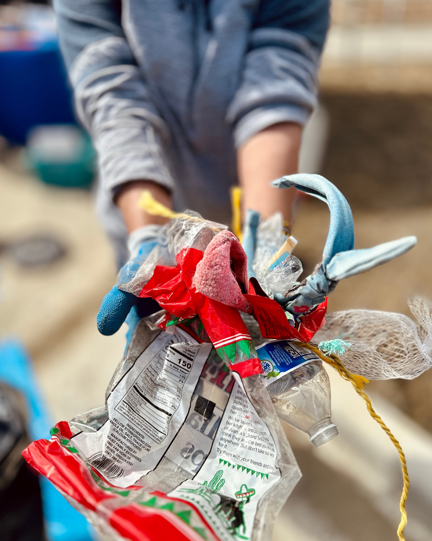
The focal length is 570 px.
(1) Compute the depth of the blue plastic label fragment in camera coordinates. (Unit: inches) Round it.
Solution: ~23 inches
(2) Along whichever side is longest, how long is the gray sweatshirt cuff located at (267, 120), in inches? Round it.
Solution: ~5 inches
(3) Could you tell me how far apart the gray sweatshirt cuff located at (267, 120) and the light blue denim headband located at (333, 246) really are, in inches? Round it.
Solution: ~16 inches
